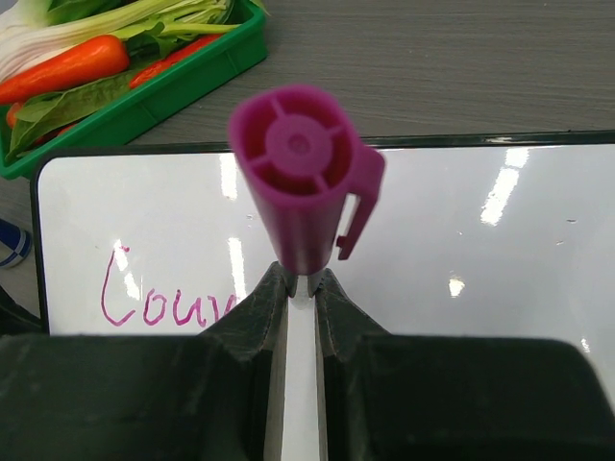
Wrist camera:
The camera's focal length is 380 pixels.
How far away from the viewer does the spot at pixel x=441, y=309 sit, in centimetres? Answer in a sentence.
The camera is separated from the spot at pixel x=441, y=309 by 17.8 centimetres.
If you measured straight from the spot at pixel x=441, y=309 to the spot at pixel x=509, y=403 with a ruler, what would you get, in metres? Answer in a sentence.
The actual distance between the spot at pixel x=441, y=309 and the spot at pixel x=509, y=403 is close to 0.156 metres.
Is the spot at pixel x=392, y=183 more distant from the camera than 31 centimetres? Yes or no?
no
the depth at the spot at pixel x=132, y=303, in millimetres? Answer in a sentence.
The range from the camera to the spot at pixel x=132, y=303 is 229 millimetres.
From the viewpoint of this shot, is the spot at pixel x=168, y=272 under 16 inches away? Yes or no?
yes
